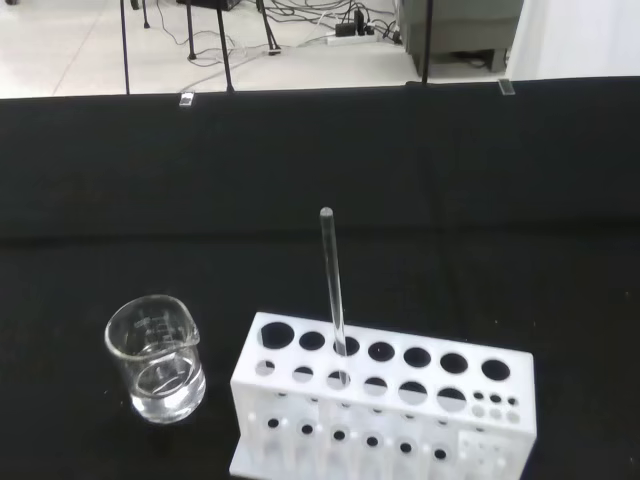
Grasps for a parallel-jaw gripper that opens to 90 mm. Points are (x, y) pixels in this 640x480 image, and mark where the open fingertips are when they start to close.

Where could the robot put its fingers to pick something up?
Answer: [[101, 369], [207, 329]]

